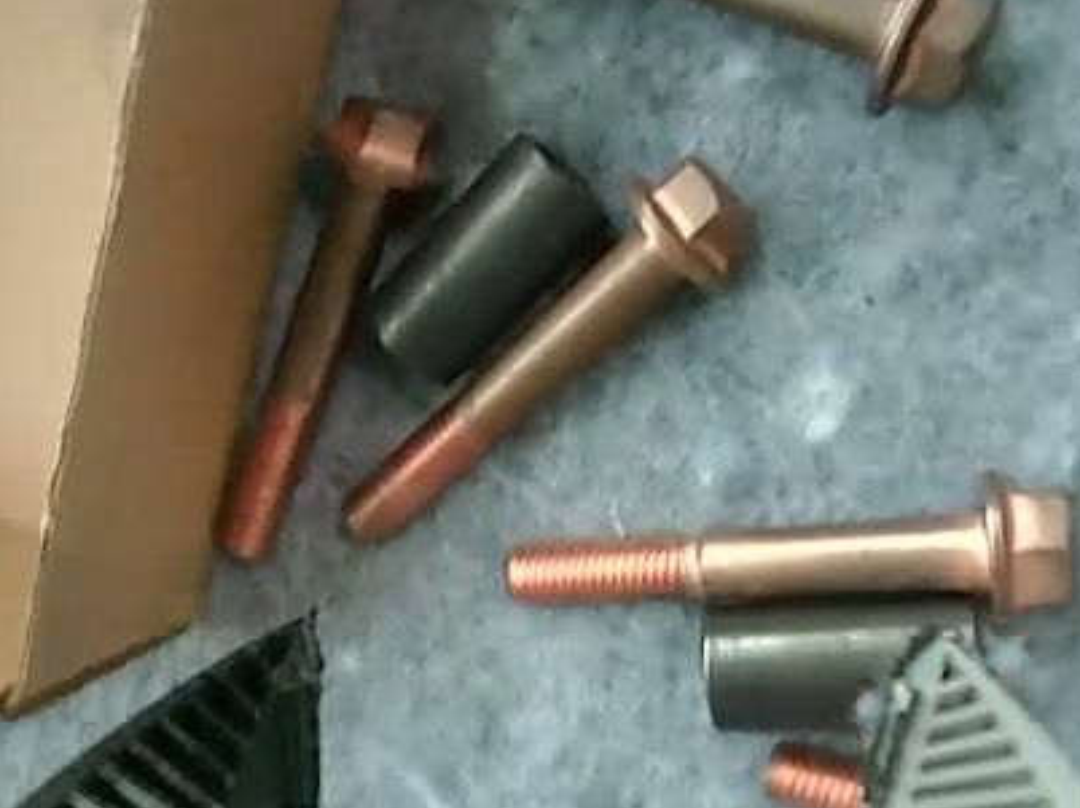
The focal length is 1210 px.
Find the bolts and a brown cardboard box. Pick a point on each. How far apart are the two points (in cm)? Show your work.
Bolts: at (788, 559), depth ~ 16.3 cm
Brown cardboard box: at (154, 307), depth ~ 16.4 cm
Gap in the image plane ~ 9.2 cm
Depth gap = 16.4 - 16.3 = 0.1 cm
Distance = sqrt(gap in the image plane**2 + depth gap**2) = sqrt(9.2**2 + 0.1**2) = 9.2 cm
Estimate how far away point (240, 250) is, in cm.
18.0
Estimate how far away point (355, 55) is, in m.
0.187
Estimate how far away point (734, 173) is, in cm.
16.8
